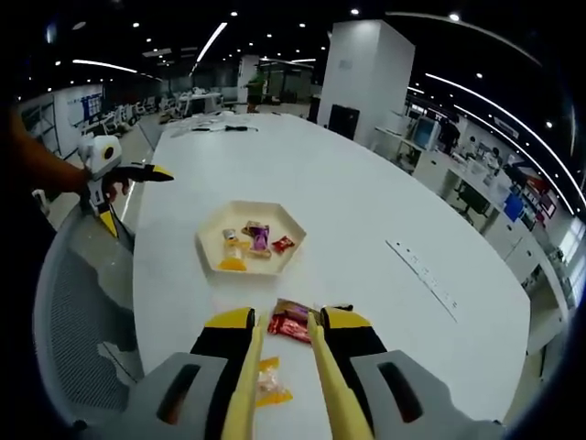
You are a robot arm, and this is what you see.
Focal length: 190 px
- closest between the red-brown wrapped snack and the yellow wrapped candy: the yellow wrapped candy
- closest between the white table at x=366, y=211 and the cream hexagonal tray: the cream hexagonal tray
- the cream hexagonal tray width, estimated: 0.22 m
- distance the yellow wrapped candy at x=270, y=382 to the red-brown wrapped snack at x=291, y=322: 0.10 m
